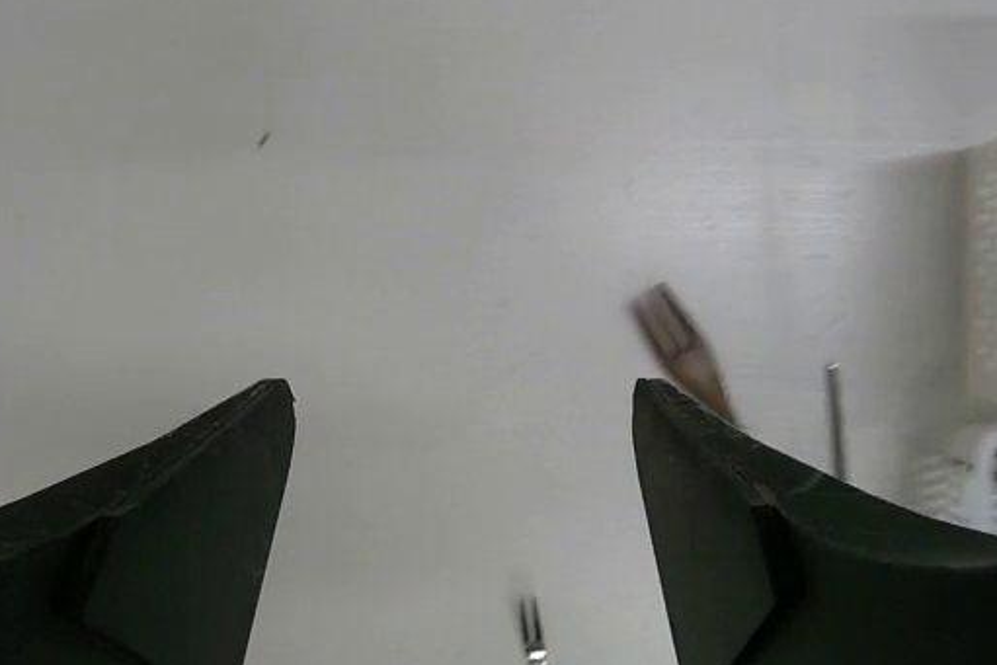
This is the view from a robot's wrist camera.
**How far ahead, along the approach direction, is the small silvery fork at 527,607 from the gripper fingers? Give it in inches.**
around 1.5 in

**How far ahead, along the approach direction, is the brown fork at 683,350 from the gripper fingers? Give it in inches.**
around 5.2 in

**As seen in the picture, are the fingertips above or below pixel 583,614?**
above

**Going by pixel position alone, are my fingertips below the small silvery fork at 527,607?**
no

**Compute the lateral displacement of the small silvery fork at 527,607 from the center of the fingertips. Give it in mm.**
right: 25 mm

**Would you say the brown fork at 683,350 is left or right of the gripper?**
right

